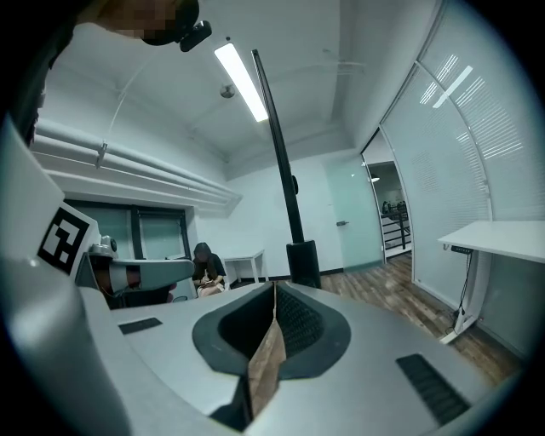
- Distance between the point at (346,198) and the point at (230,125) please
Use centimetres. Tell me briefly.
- My estimate is 281 centimeters.
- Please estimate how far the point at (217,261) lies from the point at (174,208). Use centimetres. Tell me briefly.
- Estimated: 128 centimeters.
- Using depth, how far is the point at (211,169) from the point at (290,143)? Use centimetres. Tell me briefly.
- Approximately 192 centimeters.
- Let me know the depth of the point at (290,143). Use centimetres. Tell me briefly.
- It's 277 centimeters away.
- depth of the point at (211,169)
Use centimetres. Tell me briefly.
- I'd estimate 267 centimeters.
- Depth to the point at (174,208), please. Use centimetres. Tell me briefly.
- It's 197 centimeters away.
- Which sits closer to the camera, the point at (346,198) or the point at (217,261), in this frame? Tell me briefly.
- The point at (217,261), by the look of it.
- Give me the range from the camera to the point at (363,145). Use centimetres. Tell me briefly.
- Roughly 205 centimeters.
